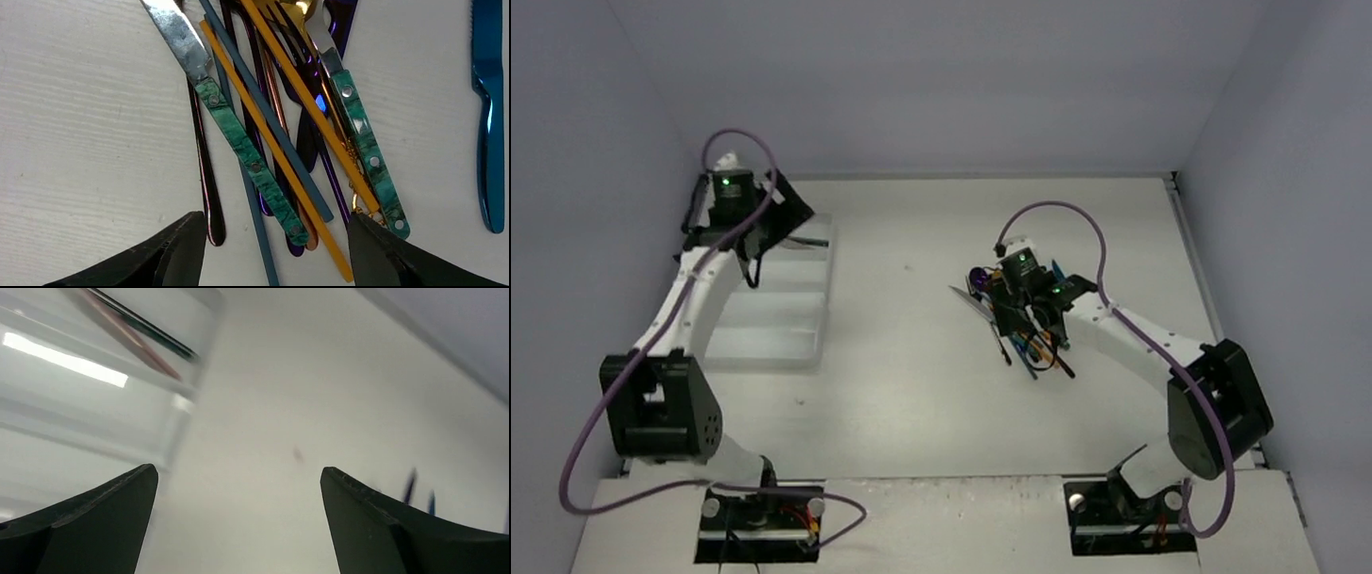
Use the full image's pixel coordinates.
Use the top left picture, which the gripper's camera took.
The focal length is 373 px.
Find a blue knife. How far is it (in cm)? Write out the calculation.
Position in the image: (485, 85)
Endpoints: (473, 88), (502, 88)
Size in the image = 502 - 473 = 29 px
Actual size: about 1.8 cm
Depth = focal length * actual size / size in the image = 373 * 1.8 / 29 = 23.2 cm
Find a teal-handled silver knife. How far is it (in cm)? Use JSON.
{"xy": [236, 142], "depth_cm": 21.5}
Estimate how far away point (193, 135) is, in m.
0.224
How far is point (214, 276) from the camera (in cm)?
24.3
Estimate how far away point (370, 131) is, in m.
0.221
